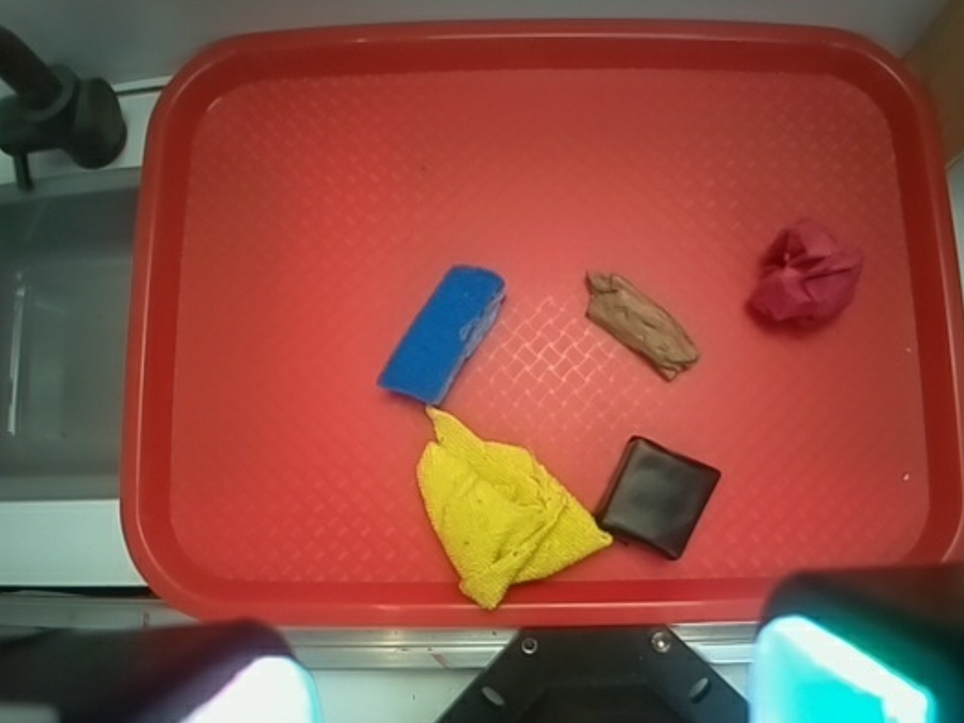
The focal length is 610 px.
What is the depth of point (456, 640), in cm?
31.1
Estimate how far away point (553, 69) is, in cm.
33.3
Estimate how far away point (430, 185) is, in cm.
32.6
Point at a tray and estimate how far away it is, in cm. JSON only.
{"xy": [533, 107], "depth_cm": 33.1}
